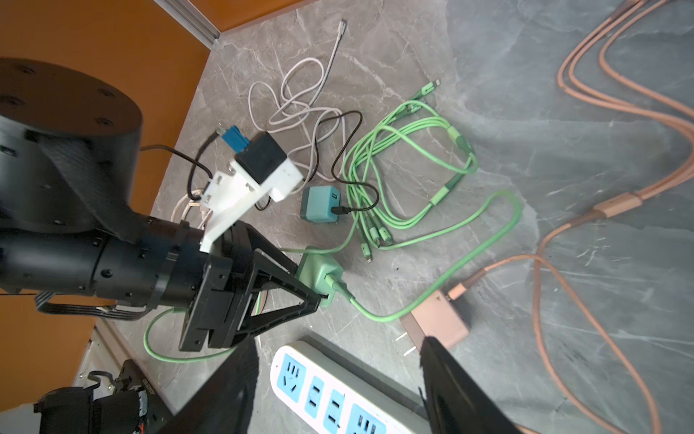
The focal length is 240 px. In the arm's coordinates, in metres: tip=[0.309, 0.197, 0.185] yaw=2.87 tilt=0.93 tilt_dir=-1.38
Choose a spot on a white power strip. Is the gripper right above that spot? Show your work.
White power strip: at (333, 400)
Where the gripper would land: (421, 320)
Offset right in the picture ≈ -0.088 m
Offset up in the picture ≈ -0.068 m
Picture right, in the arm's axes = (cos(yaw), sin(yaw)) = (cos(2.87), sin(2.87)) = (-0.963, 0.268)
Picture up, in the arm's axes = (-sin(yaw), cos(yaw)) = (-0.268, -0.963)
Move = offset right × picture right + offset up × picture up = -0.088 × (-0.963, 0.268) + (-0.068) × (-0.268, -0.963) = (0.103, 0.042) m
New position = tip + move = (0.309, 0.197) + (0.103, 0.042) = (0.412, 0.239) m
Distance to move = √(0.103² + 0.042²) = 0.111 m
Lined up (within 0.02 m)? 0.111 ≥ 0.02, so no
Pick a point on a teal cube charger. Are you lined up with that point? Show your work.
Teal cube charger: at (321, 198)
Where the gripper would land: (421, 320)
Offset right in the picture ≈ -0.105 m
Offset up in the picture ≈ 0.128 m
Picture right, in the arm's axes = (cos(yaw), sin(yaw)) = (cos(2.87), sin(2.87)) = (-0.963, 0.268)
Picture up, in the arm's axes = (-sin(yaw), cos(yaw)) = (-0.268, -0.963)
Move = offset right × picture right + offset up × picture up = -0.105 × (-0.963, 0.268) + 0.128 × (-0.268, -0.963) = (0.067, -0.151) m
New position = tip + move = (0.309, 0.197) + (0.067, -0.151) = (0.376, 0.046) m
Distance to move = √(0.067² + (-0.151)²) = 0.165 m
Lined up (within 0.02 m)? 0.165 ≥ 0.02, so no
